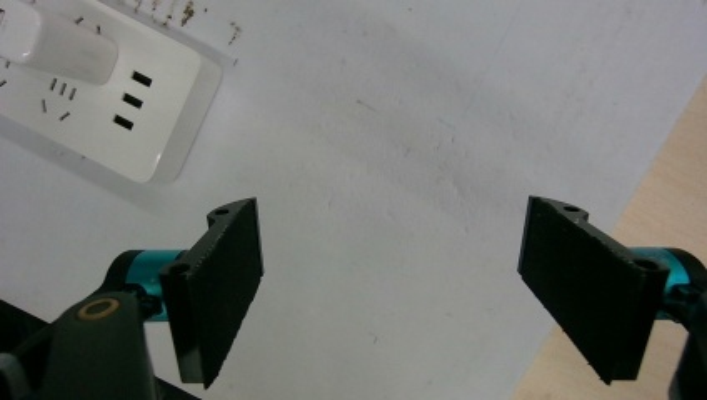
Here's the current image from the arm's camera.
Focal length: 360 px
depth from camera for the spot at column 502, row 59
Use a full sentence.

The camera is separated from the spot at column 502, row 59 by 22.5 cm.

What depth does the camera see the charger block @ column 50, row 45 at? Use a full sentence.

In camera coordinates, the charger block @ column 50, row 45 has a depth of 17.7 cm.

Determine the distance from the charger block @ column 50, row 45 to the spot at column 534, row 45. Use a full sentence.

The actual distance between the charger block @ column 50, row 45 and the spot at column 534, row 45 is close to 26.7 cm.

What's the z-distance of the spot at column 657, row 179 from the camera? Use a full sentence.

Looking through the camera, the spot at column 657, row 179 is about 23.7 cm away.

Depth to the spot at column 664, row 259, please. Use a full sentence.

The distance from the camera to the spot at column 664, row 259 comes out to 7.6 cm.

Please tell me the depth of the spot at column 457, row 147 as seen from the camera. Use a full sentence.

The estimated depth of the spot at column 457, row 147 from the camera is 23.0 cm.

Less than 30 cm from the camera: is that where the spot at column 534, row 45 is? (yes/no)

Yes

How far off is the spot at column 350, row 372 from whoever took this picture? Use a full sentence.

In camera coordinates, the spot at column 350, row 372 has a depth of 24.4 cm.

